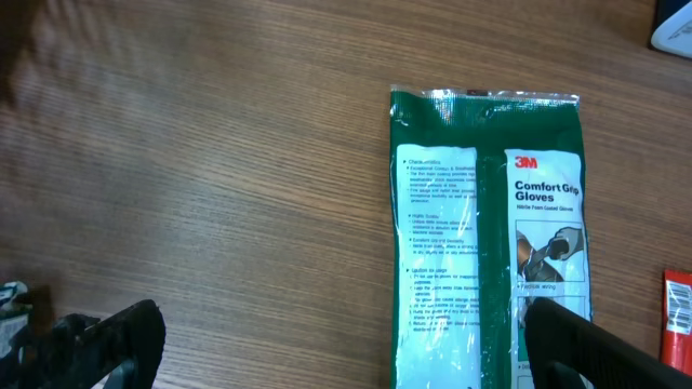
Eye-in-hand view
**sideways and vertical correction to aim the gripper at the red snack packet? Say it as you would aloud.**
Right by nine inches, down by five inches

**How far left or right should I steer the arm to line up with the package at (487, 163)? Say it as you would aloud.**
Right by four inches

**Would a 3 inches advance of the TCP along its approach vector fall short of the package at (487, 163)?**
Yep

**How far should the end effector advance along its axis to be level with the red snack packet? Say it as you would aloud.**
Four inches

